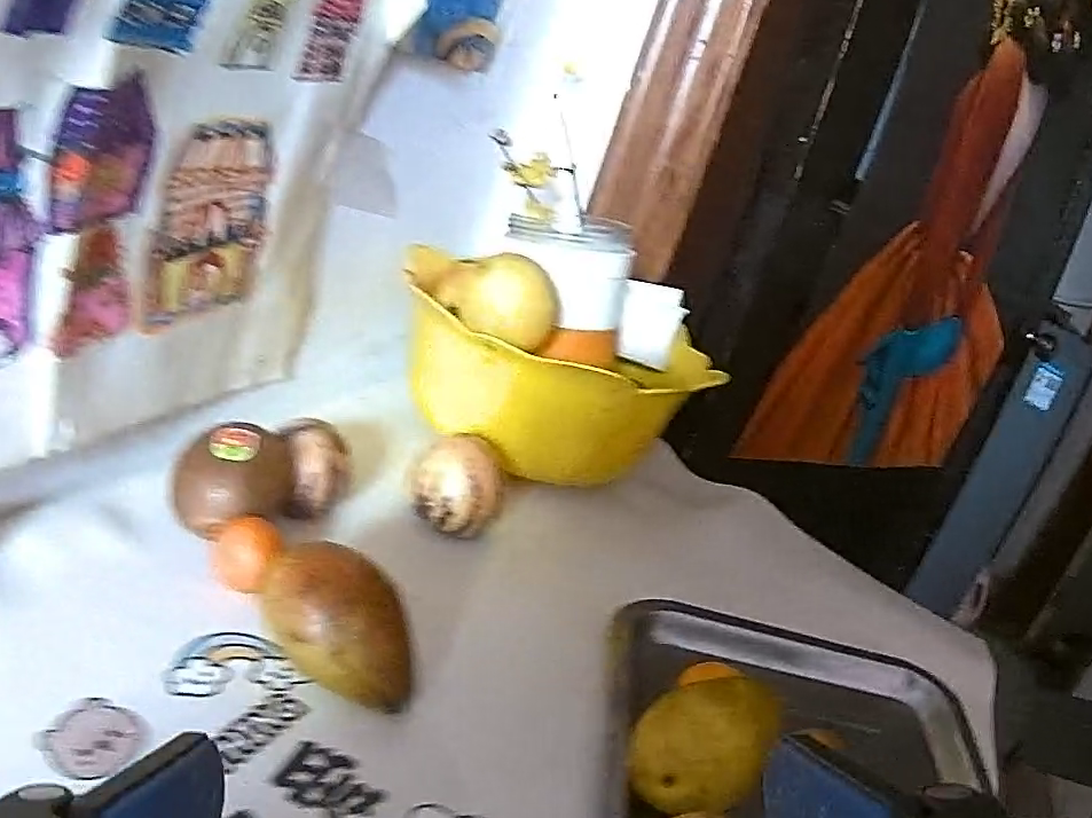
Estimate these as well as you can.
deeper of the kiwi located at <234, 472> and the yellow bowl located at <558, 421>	yellow bowl
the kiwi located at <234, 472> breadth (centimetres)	6
